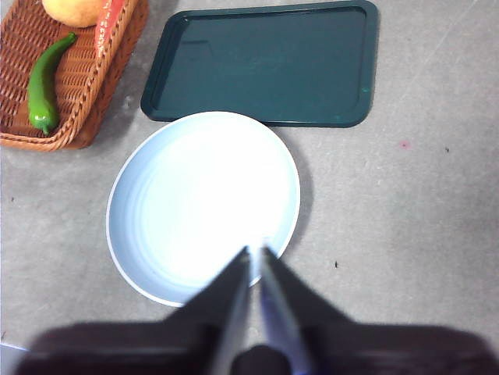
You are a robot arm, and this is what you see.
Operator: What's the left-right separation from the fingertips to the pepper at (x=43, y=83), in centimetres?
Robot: Left 26.1 cm.
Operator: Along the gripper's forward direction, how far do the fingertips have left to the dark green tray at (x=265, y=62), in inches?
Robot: Approx. 12.9 in.
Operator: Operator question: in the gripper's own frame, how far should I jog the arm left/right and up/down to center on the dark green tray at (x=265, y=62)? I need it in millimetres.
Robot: Right 11 mm, up 58 mm.
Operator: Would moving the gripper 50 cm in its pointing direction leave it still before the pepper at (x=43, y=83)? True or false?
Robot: False.
